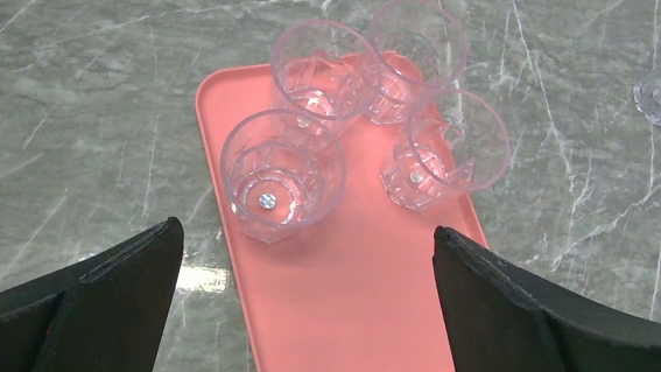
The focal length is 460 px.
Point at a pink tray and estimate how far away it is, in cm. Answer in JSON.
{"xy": [343, 316], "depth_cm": 36.8}
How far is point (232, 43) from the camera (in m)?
0.428
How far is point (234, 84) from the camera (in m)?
0.410
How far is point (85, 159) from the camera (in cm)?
36.2
